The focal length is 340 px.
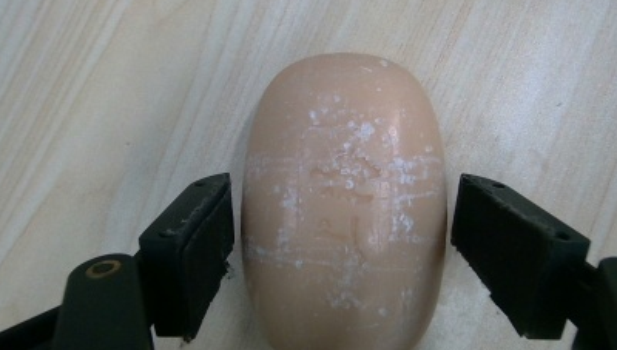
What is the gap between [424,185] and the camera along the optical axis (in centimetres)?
7.9

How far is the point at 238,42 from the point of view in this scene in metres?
0.119

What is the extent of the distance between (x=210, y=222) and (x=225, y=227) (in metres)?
0.011

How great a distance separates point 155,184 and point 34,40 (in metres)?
0.071

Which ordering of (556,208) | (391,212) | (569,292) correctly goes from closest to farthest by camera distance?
(569,292) → (391,212) → (556,208)

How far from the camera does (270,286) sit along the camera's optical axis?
0.080 metres

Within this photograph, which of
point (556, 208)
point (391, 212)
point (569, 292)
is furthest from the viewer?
point (556, 208)

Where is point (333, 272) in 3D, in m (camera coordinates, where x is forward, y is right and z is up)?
(0.085, 0.006, -0.025)

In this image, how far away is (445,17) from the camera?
11.5cm

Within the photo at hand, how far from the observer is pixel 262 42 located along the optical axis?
118 millimetres

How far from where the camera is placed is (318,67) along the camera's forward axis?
0.084 m

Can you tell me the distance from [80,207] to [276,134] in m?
0.086

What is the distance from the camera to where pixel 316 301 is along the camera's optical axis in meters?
0.086

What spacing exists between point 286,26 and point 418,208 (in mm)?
78

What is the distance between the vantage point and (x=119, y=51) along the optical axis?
0.400ft

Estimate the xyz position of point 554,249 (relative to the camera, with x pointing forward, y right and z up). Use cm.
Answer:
(6.1, 4.6, -1.4)

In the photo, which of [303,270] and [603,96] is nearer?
[303,270]

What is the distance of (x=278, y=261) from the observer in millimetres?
85

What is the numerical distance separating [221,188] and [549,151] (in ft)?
0.348

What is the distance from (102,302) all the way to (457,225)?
8.3cm

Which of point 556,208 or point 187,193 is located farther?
point 556,208

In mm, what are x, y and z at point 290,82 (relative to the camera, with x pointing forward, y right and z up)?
(84, -4, 23)

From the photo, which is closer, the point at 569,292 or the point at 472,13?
the point at 569,292
